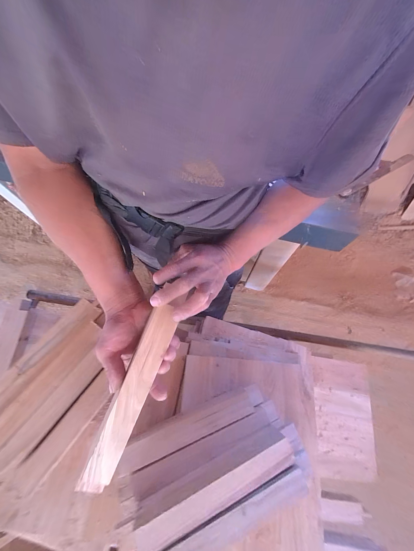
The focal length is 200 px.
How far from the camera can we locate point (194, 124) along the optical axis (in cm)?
17.1

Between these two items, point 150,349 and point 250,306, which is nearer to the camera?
point 150,349

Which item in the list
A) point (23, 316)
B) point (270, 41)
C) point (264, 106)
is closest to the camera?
point (270, 41)

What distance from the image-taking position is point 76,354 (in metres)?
0.383

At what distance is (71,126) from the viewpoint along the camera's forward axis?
18.5 cm

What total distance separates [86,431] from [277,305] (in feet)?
3.770

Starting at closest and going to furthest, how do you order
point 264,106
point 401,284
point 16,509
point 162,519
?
point 264,106 < point 162,519 < point 16,509 < point 401,284

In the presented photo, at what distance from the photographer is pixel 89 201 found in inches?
11.51

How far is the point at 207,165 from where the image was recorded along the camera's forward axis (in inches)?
8.09

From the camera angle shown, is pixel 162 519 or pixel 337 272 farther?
pixel 337 272

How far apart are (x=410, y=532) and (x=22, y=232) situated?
2838 mm

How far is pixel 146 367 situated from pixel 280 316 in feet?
3.772

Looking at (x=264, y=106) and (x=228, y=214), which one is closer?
(x=264, y=106)

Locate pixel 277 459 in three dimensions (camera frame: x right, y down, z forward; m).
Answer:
(0.113, 0.294, 0.325)

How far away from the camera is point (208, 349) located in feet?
1.531

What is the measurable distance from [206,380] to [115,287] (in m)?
0.279

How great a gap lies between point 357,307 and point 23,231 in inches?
96.00

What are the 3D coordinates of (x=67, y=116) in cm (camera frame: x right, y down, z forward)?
(-12.2, -13.8, 17.7)

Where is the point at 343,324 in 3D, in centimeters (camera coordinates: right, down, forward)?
(84.9, 30.5, 126.4)

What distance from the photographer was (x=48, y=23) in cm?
12.4

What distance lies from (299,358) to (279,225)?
0.373 metres

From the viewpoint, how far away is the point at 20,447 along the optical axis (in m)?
0.329

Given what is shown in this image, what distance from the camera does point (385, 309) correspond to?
134.7 centimetres
